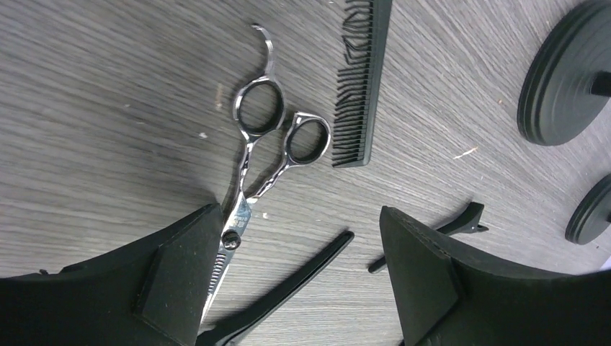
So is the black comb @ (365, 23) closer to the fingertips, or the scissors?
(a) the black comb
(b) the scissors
(b) the scissors
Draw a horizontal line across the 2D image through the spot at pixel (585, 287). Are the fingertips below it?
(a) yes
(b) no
(b) no
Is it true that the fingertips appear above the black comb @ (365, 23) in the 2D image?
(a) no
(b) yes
(a) no
